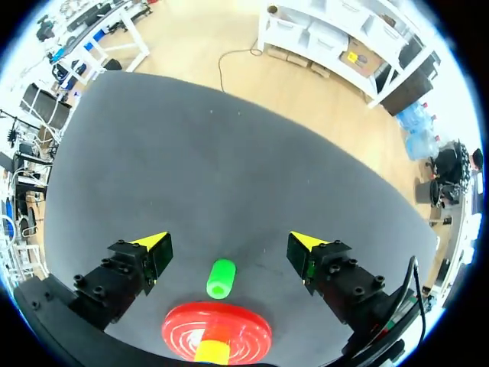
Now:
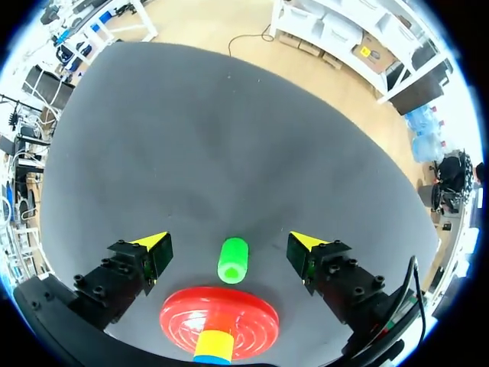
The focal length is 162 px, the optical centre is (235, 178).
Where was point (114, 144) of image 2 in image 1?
[112, 176]
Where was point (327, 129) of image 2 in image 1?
[306, 153]
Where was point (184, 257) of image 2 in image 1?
[181, 276]
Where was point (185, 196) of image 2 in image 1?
[178, 224]
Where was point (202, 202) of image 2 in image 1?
[193, 229]
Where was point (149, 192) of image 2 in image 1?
[146, 221]
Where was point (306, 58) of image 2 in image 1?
[294, 70]
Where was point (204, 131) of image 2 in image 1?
[190, 166]
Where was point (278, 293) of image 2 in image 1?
[268, 306]
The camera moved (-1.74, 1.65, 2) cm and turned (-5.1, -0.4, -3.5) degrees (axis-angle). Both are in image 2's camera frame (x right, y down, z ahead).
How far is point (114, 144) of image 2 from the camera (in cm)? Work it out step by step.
Match in image 1: (112, 176)
Lens distortion: too large to triangulate
Estimated depth ≈ 17.7 cm
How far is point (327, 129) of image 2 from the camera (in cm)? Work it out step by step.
Match in image 1: (306, 153)
Lens distortion: too large to triangulate
Estimated depth ≈ 16.5 cm
